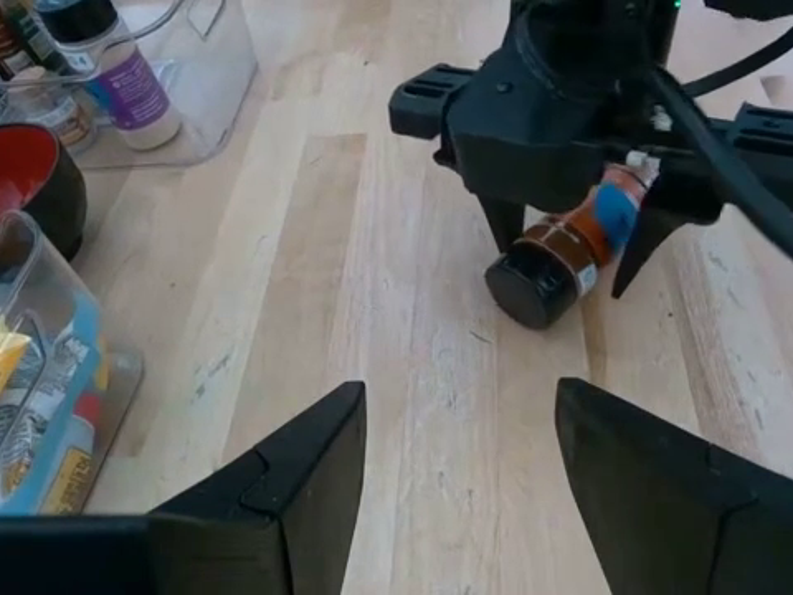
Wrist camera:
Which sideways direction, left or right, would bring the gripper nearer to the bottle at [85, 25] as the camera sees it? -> left
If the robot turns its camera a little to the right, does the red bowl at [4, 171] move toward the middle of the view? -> no
